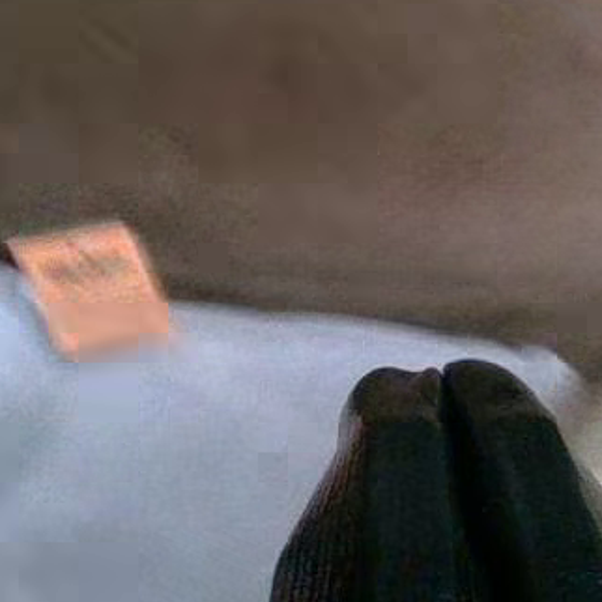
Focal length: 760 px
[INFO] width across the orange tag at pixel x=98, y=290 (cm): 4.0
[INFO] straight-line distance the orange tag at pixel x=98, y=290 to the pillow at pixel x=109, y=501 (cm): 7.6
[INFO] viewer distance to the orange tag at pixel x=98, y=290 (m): 0.277
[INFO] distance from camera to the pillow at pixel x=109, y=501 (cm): 27.1
